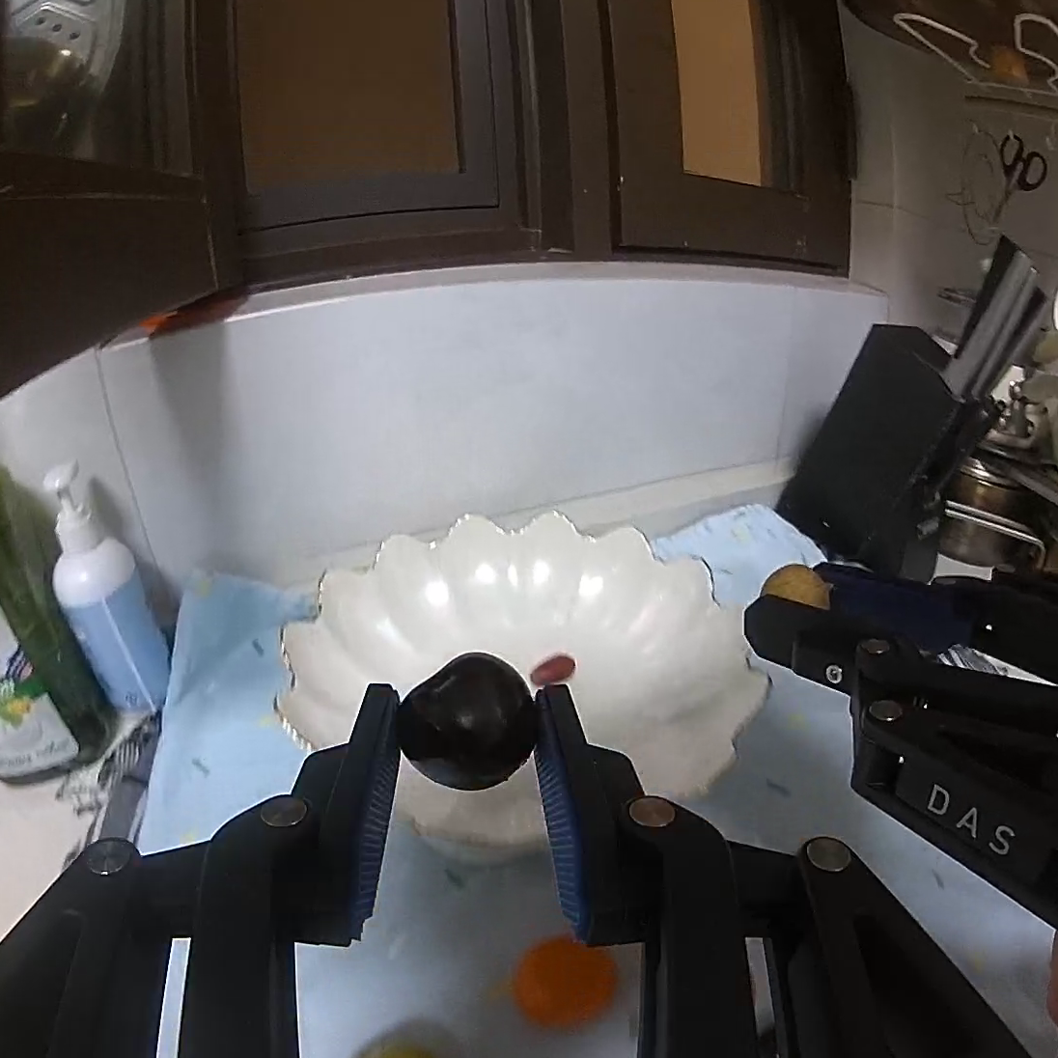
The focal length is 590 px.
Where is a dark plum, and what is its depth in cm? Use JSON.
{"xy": [469, 732], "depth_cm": 11.0}
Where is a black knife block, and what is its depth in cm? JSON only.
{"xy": [889, 464], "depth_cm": 40.7}
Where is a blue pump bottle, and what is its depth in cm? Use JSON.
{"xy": [107, 590], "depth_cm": 32.3}
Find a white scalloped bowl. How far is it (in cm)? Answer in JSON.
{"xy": [619, 599], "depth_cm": 42.0}
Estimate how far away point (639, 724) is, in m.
0.344
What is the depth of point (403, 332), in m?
0.384
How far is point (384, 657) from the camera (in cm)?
40.3
